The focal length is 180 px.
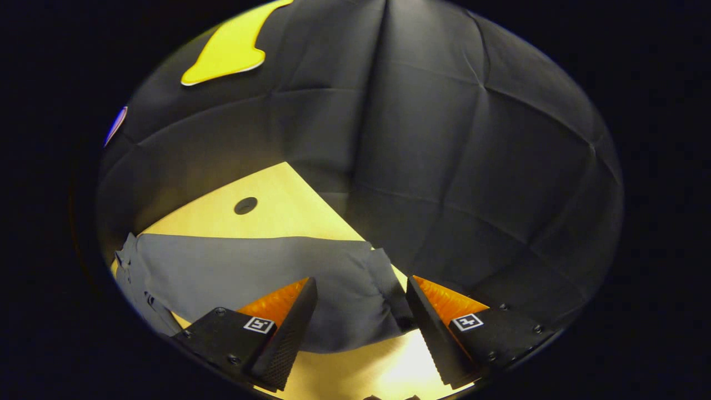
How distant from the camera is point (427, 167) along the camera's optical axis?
0.444 metres

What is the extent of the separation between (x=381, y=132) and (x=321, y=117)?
0.164m

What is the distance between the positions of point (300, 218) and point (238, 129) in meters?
0.275

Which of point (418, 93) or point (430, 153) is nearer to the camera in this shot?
point (418, 93)

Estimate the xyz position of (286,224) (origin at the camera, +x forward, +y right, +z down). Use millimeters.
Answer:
(298, -124, 40)

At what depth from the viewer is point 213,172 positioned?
1.087ft

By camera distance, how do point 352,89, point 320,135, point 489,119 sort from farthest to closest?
point 320,135 > point 352,89 > point 489,119

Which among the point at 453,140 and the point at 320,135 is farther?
the point at 320,135

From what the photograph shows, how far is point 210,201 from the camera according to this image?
33.8cm

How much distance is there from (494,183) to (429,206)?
0.210 meters

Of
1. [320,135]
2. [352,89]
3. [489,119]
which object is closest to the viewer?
[489,119]

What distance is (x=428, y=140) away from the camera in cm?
40.2

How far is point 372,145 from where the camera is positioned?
46.3cm

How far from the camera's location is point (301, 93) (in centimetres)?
32.5

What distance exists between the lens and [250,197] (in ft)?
1.155

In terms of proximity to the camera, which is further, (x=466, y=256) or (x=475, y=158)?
(x=466, y=256)

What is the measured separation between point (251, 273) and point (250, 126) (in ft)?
1.134

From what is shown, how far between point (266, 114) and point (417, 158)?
1.303 ft

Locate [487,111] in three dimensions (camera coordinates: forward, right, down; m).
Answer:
(0.291, 0.323, -0.261)

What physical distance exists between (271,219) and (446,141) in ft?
1.488

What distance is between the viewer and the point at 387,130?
418mm

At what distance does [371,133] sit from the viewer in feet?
1.459

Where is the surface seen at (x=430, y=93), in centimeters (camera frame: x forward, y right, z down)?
(32.2, 17.6, -30.1)
